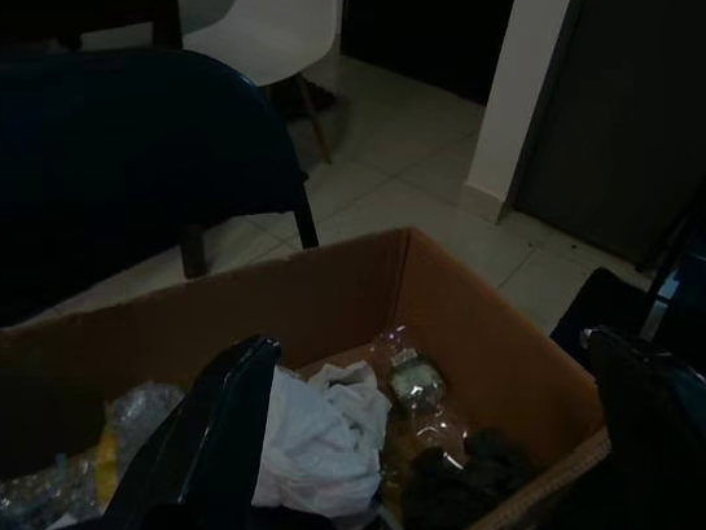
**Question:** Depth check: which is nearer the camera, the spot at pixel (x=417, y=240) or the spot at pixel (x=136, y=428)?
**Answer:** spot at pixel (x=136, y=428)

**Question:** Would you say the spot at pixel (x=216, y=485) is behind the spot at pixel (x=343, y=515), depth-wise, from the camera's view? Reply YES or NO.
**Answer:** NO.

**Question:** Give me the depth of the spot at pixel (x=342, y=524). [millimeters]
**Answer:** 482

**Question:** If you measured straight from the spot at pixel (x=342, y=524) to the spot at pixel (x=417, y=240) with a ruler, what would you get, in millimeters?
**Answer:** 307

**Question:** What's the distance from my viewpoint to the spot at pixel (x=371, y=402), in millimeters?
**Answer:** 556

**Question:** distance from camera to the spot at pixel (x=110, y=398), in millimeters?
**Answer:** 521

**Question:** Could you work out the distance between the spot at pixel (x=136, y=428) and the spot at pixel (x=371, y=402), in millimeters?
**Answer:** 223

